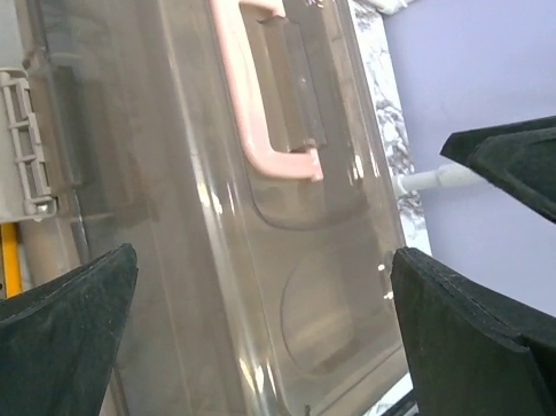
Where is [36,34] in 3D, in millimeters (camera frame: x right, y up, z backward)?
(-140, 100, -258)

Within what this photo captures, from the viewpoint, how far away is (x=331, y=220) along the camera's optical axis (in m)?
0.27

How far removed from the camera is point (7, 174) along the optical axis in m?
0.25

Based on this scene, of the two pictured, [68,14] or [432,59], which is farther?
[432,59]

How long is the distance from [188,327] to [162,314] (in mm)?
22

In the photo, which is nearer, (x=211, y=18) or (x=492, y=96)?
(x=211, y=18)

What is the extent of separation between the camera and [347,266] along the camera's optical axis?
0.27 m

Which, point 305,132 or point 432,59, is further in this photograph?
point 432,59

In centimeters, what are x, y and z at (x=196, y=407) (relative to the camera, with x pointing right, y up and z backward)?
(-4.2, -10.4, -23.4)

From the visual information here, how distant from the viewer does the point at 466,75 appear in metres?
0.82

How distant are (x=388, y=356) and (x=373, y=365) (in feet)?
0.06

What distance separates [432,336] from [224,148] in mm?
137

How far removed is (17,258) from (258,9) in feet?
0.78

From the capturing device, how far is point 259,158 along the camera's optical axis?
0.23 meters

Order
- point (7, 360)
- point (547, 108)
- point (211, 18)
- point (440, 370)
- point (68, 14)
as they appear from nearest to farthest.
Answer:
point (7, 360)
point (440, 370)
point (211, 18)
point (68, 14)
point (547, 108)

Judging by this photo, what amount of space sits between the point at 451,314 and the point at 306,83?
0.20 m

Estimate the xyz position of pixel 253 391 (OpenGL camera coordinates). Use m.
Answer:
(-0.011, -0.083, -0.203)

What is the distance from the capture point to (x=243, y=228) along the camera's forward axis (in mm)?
214

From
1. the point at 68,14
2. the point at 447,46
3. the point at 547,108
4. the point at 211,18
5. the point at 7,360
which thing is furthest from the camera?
the point at 447,46

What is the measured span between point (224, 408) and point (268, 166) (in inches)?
4.75

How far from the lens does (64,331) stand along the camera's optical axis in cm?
10.0

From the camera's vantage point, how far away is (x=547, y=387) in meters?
0.06

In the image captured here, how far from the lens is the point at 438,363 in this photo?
0.10m
